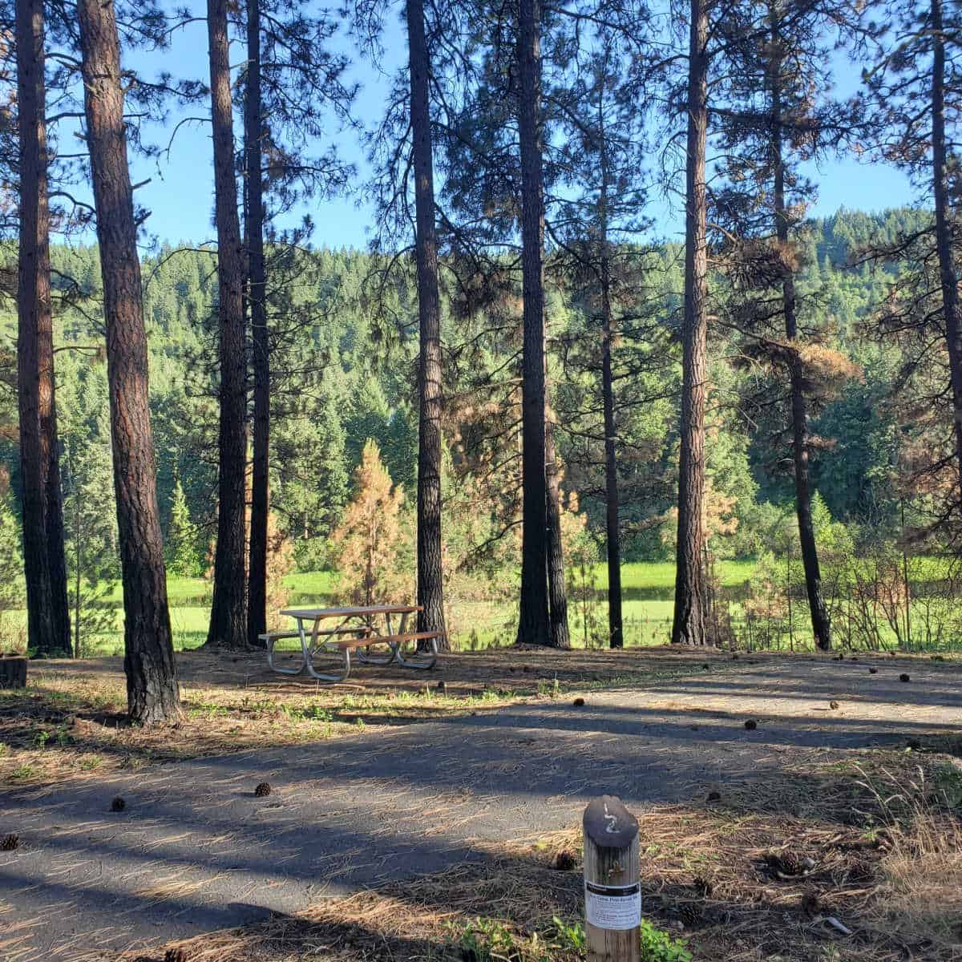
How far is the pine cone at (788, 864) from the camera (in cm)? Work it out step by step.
Opposite edges: (765, 867), (804, 863)
True span ≈ 16.2 cm
Span in pixels = √((804 − 765)² + (867 − 863)²) = 39 px
Focal length ≈ 770 px
Distance from the camera = focal length × true span ÷ span in pixels = 770 × 16.2 ÷ 39 = 319.8 cm
